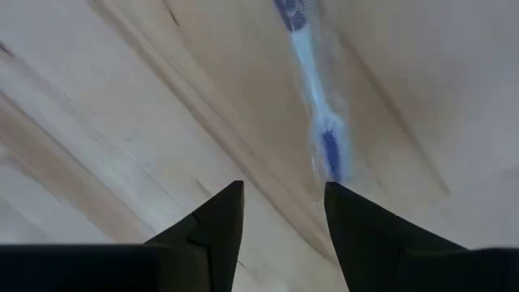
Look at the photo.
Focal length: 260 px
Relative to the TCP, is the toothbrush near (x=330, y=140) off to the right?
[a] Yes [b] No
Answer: [a] Yes
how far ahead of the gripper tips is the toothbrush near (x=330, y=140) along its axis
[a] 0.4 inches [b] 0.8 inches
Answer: [a] 0.4 inches
